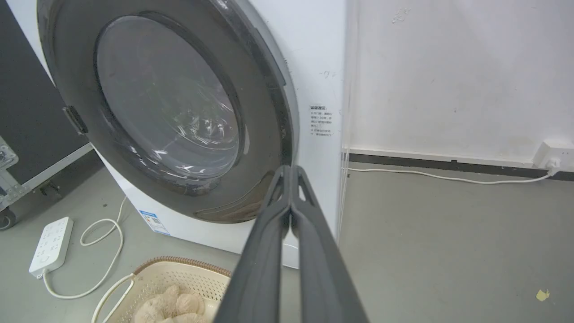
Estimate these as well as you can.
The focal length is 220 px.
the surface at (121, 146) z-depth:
0.47 metres
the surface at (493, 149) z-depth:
0.76 metres
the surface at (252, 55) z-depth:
0.25 metres
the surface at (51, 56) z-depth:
0.36 metres
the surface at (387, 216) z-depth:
0.73 metres
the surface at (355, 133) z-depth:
0.89 metres
